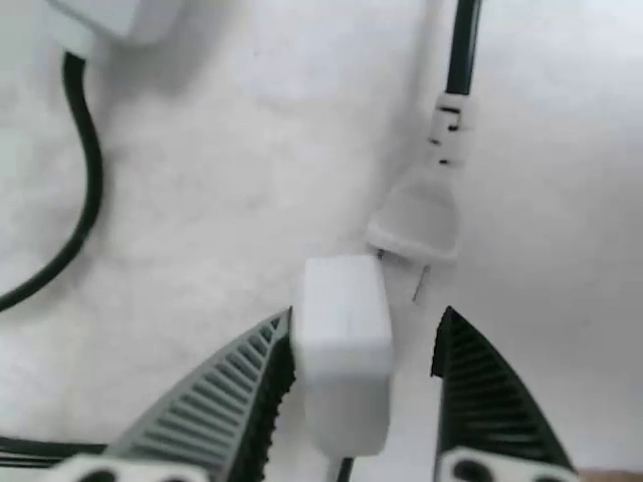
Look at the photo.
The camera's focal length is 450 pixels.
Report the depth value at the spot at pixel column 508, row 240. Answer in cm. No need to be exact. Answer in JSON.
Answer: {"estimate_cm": 12}
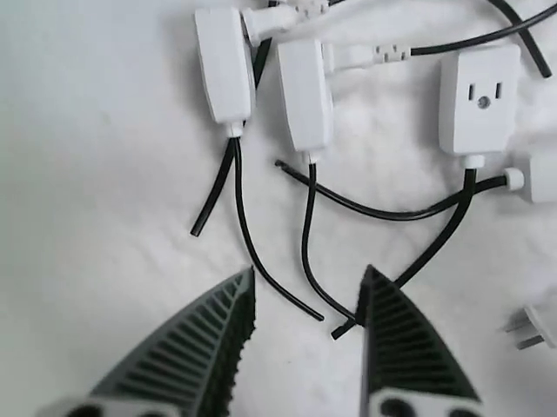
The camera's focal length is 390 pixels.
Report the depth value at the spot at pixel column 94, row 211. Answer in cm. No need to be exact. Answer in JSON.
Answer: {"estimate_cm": 23}
